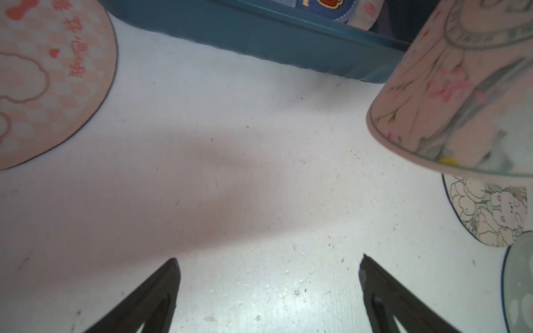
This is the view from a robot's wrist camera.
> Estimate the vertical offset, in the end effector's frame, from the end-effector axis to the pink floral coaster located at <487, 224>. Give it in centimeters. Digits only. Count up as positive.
-9.5
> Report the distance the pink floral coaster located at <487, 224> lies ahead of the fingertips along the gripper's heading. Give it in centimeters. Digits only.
12.7
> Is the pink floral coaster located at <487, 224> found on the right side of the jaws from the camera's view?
Yes
